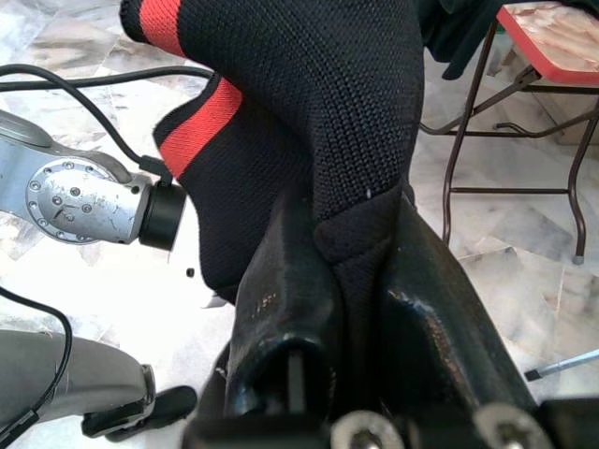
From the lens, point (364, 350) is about 62mm away.
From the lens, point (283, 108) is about 72mm away.
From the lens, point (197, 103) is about 124mm away.
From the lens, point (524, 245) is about 1142mm away.
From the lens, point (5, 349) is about 308mm away.
